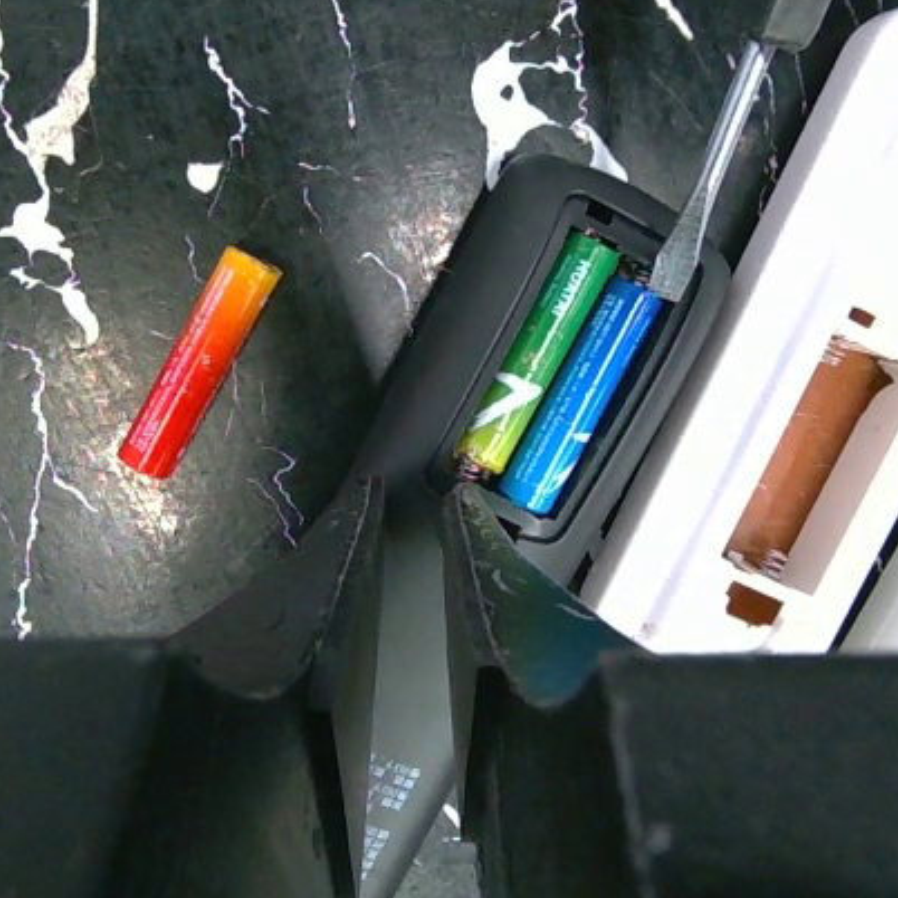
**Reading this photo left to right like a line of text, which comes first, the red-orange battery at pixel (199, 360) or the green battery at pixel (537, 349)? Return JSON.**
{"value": "the red-orange battery"}

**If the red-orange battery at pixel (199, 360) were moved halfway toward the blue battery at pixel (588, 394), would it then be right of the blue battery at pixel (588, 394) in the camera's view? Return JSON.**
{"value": "no"}

